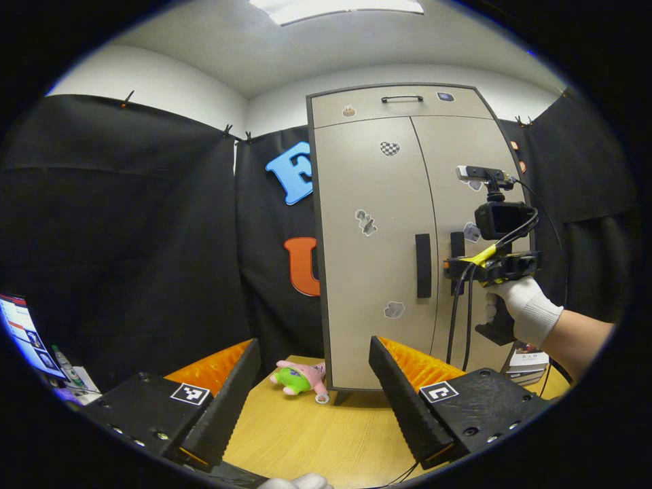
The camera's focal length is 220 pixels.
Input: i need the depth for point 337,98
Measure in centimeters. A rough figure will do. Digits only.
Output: 49
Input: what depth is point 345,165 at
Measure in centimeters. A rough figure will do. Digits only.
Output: 49
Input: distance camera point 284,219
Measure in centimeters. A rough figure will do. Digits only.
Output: 102
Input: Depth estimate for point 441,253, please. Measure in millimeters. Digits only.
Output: 447
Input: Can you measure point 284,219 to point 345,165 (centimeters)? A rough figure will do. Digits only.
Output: 59
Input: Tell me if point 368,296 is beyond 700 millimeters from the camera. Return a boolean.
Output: false
